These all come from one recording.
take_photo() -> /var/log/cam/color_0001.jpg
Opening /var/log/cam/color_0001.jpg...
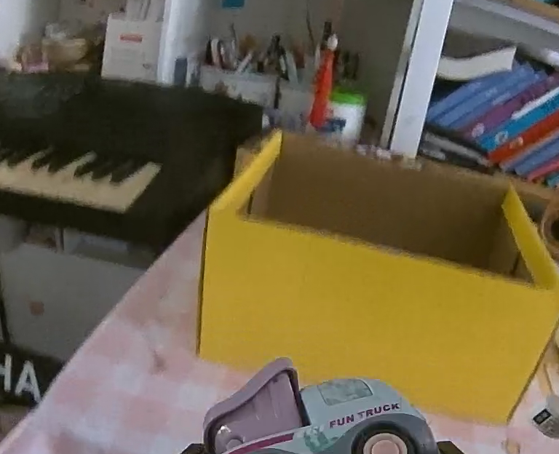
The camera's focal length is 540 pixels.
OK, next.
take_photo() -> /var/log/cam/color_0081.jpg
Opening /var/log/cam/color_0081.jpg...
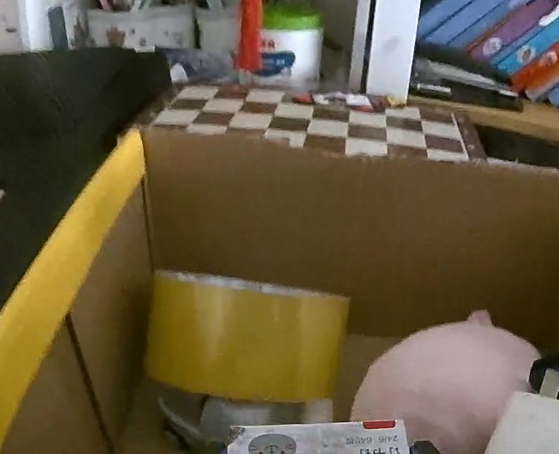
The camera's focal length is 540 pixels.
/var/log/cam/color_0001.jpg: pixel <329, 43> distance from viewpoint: 29.7 in
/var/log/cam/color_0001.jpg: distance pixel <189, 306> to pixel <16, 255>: 32.2 in
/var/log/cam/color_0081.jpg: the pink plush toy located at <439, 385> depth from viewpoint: 6.7 in
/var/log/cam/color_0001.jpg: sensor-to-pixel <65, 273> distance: 42.9 in
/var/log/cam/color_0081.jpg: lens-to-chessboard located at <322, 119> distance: 16.9 in
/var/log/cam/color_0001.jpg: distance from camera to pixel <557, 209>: 24.6 in
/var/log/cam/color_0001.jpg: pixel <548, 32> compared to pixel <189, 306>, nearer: pixel <189, 306>
